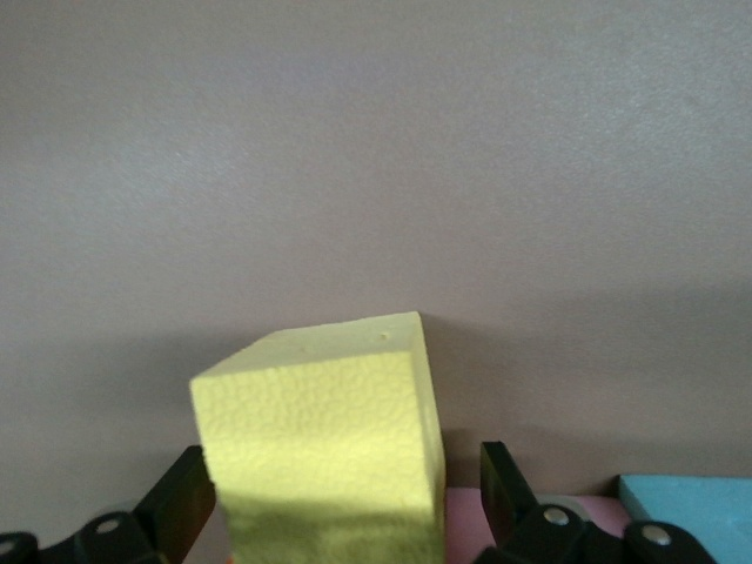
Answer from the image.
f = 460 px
If a cloth is pulled across the picture starting from the left edge, which gets covered first: the matte yellow foam cube at column 320, row 431 or the blue block at column 711, row 508?
=> the matte yellow foam cube
If the camera photo were rotated 180 degrees, which side of the blue block at column 711, row 508 would the matte yellow foam cube at column 320, row 431 appear on: right or left?
=> right
